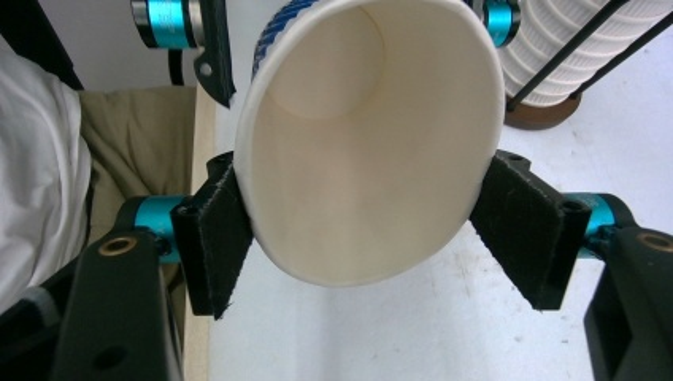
1. Work out how far the spot at [40, 192] is from the camera's viewpoint. (in inches) Roughly is fine.
~10in.
2. What's the camera's distance to the spot at [237, 116]? (in inches) Roughly is fine.
~10in.
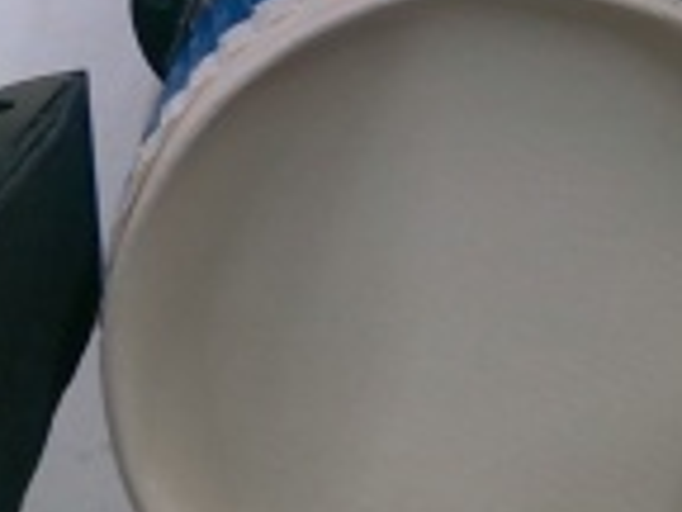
3. Work out how far the spot at [618, 120] is from the camera's viewpoint. (in inches) Roughly is fine.
~3in.
4. What's the camera's distance to the spot at [139, 111]? (in inches) Roughly is fine.
~10in.
